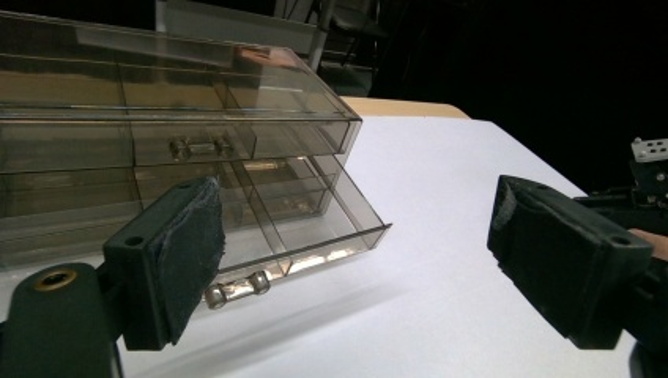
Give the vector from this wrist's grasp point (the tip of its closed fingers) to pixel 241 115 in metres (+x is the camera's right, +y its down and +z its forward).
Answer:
(-0.067, -0.053, 0.098)

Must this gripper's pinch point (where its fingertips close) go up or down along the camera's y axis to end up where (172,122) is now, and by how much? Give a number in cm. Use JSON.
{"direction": "up", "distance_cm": 4.5}

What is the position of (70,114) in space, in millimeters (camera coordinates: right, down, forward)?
(-128, -36, 164)

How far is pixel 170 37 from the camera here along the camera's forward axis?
27.2cm

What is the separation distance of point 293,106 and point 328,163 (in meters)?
0.05

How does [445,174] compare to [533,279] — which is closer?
[533,279]

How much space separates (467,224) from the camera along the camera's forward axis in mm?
381

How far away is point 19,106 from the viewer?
158 mm

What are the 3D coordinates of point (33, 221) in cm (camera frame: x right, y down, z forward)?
(-16.2, 1.7, 18.3)

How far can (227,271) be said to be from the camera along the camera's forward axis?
0.18 metres

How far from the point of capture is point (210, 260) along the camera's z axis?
9.1 cm

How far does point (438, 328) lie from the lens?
0.26m

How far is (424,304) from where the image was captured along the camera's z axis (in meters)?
0.28

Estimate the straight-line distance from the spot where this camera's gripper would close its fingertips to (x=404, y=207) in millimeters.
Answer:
263

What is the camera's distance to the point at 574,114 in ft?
3.14

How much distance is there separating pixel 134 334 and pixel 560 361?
0.32 metres

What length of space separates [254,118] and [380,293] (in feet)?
0.54

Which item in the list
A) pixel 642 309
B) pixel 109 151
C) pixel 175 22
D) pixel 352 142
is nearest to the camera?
pixel 642 309

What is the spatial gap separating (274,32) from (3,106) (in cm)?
164.3

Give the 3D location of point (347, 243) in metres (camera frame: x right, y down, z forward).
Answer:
(0.009, 0.036, 0.225)

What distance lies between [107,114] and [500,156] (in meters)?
0.54

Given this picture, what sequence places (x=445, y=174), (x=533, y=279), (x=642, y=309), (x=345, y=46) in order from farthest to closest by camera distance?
(x=345, y=46) > (x=445, y=174) > (x=533, y=279) > (x=642, y=309)

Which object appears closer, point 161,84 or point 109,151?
point 109,151

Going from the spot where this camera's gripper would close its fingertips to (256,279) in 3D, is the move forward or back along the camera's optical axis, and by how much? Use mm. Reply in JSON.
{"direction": "forward", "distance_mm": 76}

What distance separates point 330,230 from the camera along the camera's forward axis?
30.5 centimetres

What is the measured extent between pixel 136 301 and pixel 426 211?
1.109 ft

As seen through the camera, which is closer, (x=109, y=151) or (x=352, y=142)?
(x=109, y=151)
